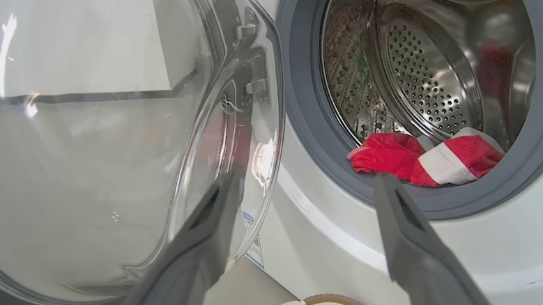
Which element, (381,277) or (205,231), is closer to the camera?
(205,231)

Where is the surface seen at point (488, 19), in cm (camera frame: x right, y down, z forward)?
(37.8, -23.3, 56.8)

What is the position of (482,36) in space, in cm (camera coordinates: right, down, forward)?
(37.7, -20.9, 58.6)

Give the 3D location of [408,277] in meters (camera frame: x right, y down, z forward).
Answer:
(0.032, 0.030, 0.079)

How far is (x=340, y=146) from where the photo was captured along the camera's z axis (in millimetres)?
496

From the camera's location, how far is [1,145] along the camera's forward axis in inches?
7.31

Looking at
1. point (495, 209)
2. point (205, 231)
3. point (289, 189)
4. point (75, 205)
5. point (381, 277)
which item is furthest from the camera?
point (289, 189)

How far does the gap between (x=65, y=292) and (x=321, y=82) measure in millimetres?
408

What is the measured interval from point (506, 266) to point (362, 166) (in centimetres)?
20.0

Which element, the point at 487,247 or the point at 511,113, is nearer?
the point at 487,247

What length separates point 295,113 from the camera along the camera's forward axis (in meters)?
0.48

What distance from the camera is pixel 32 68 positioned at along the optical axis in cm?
19.1

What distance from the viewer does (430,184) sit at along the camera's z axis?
40.6 cm

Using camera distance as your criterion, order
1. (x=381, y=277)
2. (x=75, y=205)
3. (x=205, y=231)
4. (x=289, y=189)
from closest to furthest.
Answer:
1. (x=205, y=231)
2. (x=75, y=205)
3. (x=381, y=277)
4. (x=289, y=189)

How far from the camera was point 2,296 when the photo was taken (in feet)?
0.67

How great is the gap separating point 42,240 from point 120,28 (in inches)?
5.52

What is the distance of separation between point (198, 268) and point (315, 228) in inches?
17.85

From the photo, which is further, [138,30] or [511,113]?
[511,113]

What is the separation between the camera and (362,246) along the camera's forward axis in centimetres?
46.9

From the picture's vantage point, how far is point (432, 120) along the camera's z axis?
2.359 feet

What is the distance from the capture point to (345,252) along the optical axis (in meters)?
0.48

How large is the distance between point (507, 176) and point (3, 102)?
1.215 ft

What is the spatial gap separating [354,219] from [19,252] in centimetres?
37.3
